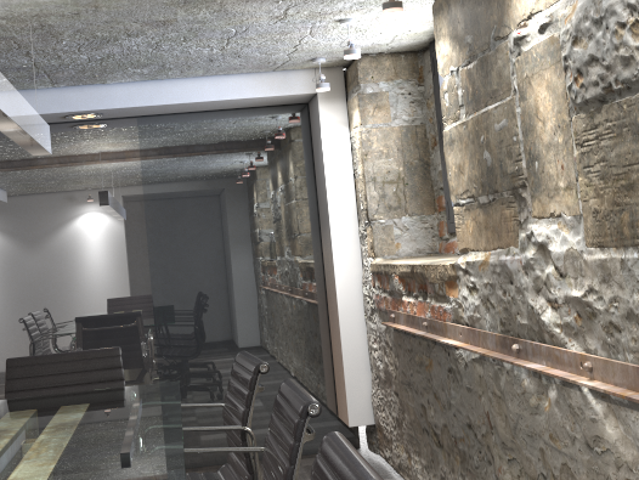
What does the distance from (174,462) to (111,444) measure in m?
0.40

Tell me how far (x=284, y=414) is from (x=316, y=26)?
2.52 meters

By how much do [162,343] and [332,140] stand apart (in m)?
1.50

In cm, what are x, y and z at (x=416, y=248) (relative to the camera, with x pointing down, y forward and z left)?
(4, 559, -50)

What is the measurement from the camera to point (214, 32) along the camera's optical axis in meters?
4.66

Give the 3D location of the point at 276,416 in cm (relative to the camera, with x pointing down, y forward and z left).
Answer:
(45, 281, 11)

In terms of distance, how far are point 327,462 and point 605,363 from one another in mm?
979

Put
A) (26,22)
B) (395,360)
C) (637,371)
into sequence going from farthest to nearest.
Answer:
(395,360)
(26,22)
(637,371)

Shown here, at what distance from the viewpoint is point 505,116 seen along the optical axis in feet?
10.6

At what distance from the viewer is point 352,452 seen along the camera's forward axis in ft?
5.88

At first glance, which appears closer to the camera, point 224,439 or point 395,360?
point 395,360

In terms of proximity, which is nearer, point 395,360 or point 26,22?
point 26,22

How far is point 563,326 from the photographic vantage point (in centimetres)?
293

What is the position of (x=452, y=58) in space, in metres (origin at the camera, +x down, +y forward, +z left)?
(-0.63, 3.75, -0.46)

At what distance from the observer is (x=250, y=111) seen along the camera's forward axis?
620 centimetres

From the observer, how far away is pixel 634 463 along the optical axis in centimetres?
260

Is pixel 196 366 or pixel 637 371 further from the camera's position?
pixel 196 366

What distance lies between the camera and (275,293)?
6.20 m

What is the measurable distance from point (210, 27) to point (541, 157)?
2.03m

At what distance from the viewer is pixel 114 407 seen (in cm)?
358

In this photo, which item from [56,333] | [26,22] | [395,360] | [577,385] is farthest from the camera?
[56,333]

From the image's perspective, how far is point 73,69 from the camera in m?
5.23

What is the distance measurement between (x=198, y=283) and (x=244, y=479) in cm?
283
